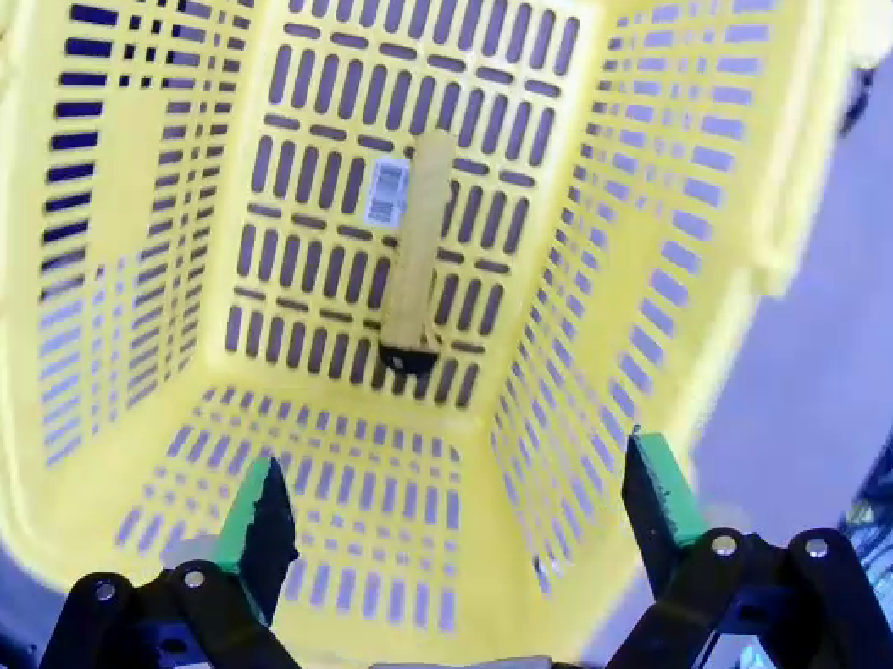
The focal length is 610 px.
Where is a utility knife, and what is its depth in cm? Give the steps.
Pixel: (417, 251)
Edges: (408, 372), (425, 131)
Apparent size = sqrt((425 - 408)^2 + (372 - 131)^2) = 242 px
Physical size ≈ 14.0 cm
Distance from the camera = focal length * physical size / apparent size = 610 * 14.0 / 242 = 35.3 cm
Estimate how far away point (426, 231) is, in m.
0.341
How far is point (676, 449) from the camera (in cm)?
18.9
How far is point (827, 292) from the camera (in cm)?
36.0
